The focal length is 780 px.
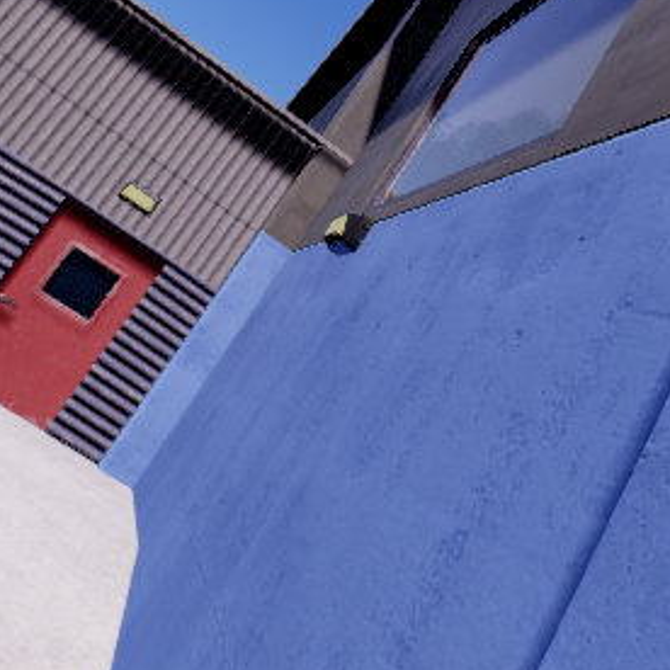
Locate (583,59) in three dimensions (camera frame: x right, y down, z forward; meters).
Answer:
(1.71, -1.89, 4.98)

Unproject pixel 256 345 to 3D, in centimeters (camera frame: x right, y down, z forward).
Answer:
(-82, 5, 858)

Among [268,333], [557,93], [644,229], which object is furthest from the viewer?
[268,333]

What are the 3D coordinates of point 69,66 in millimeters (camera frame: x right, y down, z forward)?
(-3407, -3502, 9827)

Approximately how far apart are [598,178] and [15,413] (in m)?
8.39

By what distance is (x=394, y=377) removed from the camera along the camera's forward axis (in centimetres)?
429

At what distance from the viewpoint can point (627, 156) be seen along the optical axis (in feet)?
10.8

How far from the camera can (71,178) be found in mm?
9896

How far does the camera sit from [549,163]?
407cm

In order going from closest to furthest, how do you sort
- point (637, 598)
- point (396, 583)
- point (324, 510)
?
1. point (637, 598)
2. point (396, 583)
3. point (324, 510)

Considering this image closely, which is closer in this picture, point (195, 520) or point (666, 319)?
point (666, 319)

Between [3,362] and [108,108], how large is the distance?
135 inches

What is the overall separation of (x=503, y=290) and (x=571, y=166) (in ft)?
2.48

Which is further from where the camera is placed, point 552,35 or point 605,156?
point 552,35

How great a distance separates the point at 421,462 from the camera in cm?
342

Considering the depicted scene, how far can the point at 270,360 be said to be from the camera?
7445 mm

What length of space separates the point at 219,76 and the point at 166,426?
4.65 meters

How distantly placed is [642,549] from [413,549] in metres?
1.83

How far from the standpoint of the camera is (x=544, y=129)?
485 cm

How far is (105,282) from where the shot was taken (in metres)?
10.2

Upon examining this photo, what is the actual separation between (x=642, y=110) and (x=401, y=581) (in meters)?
2.30

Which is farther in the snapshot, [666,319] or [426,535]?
[426,535]

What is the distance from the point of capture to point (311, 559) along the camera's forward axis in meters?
3.87
